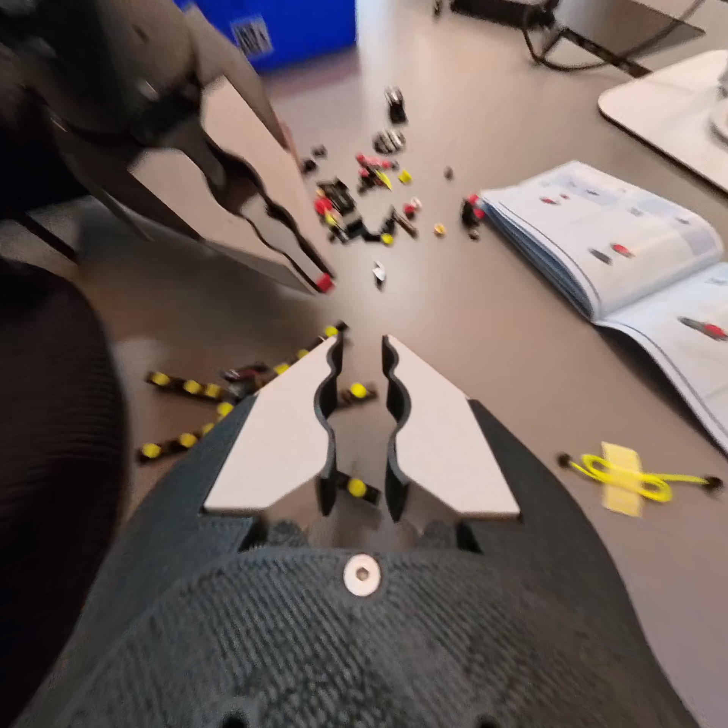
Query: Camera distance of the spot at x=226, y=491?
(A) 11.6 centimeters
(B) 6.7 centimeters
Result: (B) 6.7 centimeters
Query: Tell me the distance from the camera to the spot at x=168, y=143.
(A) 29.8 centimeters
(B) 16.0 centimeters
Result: (B) 16.0 centimeters
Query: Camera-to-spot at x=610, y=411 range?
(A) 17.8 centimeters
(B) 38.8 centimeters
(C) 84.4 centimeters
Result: (A) 17.8 centimeters
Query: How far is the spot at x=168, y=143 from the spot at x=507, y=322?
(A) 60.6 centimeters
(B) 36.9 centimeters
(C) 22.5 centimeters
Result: (C) 22.5 centimeters
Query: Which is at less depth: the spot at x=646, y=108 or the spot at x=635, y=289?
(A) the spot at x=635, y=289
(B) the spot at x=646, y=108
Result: (A) the spot at x=635, y=289
